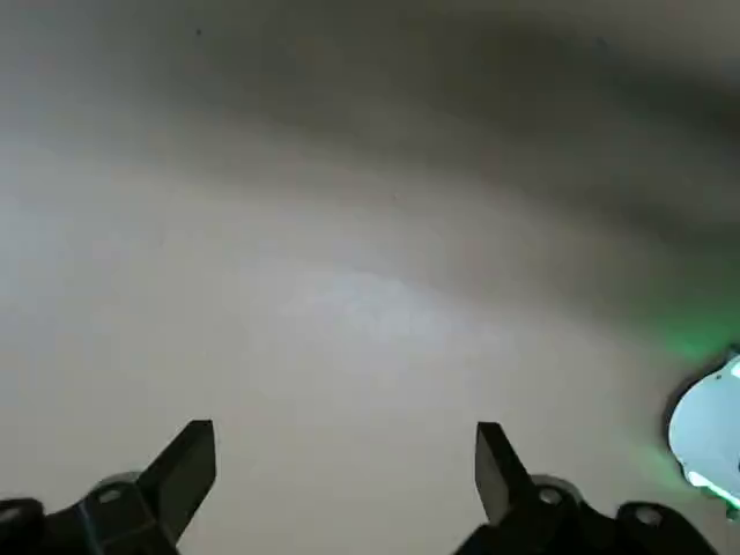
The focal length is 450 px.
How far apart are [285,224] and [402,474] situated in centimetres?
32.3

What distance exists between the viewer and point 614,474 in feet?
1.946

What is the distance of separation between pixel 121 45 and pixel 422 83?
0.269 m

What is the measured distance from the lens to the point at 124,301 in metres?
0.430

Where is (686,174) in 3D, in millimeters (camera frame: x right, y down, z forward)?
(359, -126, 508)

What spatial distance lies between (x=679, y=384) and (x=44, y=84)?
0.767 meters

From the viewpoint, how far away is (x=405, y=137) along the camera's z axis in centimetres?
44.2

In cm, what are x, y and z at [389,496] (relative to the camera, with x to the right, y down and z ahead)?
(2.0, 25.5, 53.6)

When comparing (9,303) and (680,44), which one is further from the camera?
(680,44)

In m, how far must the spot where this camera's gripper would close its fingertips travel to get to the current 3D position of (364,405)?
0.356

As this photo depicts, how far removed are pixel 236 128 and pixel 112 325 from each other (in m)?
0.224

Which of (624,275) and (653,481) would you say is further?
(653,481)

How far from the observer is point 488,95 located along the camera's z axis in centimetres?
44.7

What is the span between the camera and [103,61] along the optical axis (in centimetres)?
38.1

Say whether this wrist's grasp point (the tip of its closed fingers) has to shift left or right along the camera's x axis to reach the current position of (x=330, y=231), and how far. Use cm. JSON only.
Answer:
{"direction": "left", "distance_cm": 3.4}

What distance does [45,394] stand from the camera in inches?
17.16

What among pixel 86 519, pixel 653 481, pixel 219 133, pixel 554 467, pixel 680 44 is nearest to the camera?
pixel 86 519

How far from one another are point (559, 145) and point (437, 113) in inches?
5.44

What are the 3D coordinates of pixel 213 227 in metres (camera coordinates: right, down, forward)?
(-0.152, -0.054, 0.429)

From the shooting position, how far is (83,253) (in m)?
0.413

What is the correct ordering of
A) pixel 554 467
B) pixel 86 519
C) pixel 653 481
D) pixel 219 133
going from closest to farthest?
pixel 86 519 < pixel 219 133 < pixel 554 467 < pixel 653 481

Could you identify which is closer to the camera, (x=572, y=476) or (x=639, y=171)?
(x=639, y=171)

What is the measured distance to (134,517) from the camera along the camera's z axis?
8.8cm

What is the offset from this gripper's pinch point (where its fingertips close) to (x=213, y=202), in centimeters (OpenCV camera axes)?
(-14.2, -12.7, 26.8)

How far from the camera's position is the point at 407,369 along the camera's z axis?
501 mm

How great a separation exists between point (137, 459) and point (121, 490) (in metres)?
0.439

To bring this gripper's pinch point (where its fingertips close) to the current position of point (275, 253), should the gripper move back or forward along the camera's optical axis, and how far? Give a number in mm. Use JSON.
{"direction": "forward", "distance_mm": 290}
